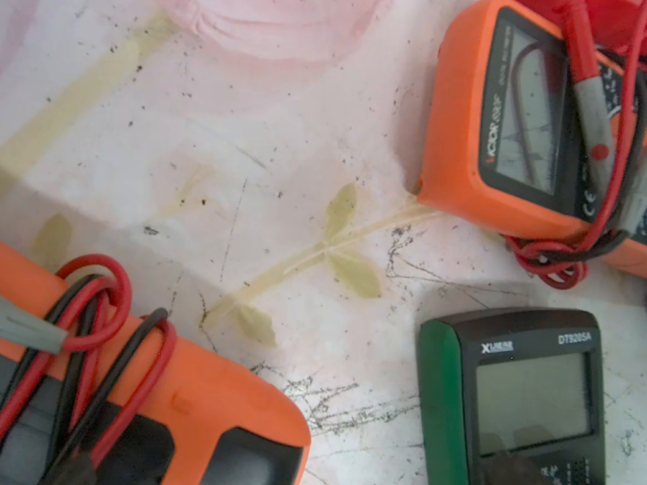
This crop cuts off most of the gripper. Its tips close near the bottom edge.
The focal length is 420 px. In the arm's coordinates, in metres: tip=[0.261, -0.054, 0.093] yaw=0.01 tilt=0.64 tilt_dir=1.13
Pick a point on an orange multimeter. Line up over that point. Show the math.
Orange multimeter: pixel (502, 166)
Where the gripper would land: (262, 435)
Offset right in the picture ~ 0.093 m
Offset up in the picture ~ 0.084 m
Picture right, in the arm's axes = (cos(yaw), sin(yaw)) = (cos(0.01), sin(0.01)) = (1.000, 0.010)
Picture up, in the arm's axes = (-sin(yaw), cos(yaw)) = (-0.010, 1.000)
Move = offset right * picture right + offset up * picture up = 0.093 * (1.000, 0.010) + 0.084 * (-0.010, 1.000) = (0.092, 0.085) m
Goal = tip + move = (0.261, -0.054) + (0.092, 0.085) = (0.353, 0.031) m
Distance to move = sqrt(0.092**2 + 0.085**2) = 0.125 m
Lined up before the move (within 0.02 m)? 0.125 >= 0.02, so no
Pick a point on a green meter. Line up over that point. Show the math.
Green meter: pixel (507, 365)
Where the gripper would land: (262, 435)
Offset right in the picture ~ 0.112 m
Offset up in the picture ~ 0.010 m
Picture right, in the arm's axes = (cos(yaw), sin(yaw)) = (cos(0.01), sin(0.01)) = (1.000, 0.010)
Picture up, in the arm's axes = (-sin(yaw), cos(yaw)) = (-0.010, 1.000)
Move = offset right * picture right + offset up * picture up = 0.112 * (1.000, 0.010) + 0.010 * (-0.010, 1.000) = (0.112, 0.011) m
Goal = tip + move = (0.261, -0.054) + (0.112, 0.011) = (0.373, -0.043) m
Distance to move = sqrt(0.112**2 + 0.011**2) = 0.113 m
Lined up before the move (within 0.02 m)? 0.113 >= 0.02, so no
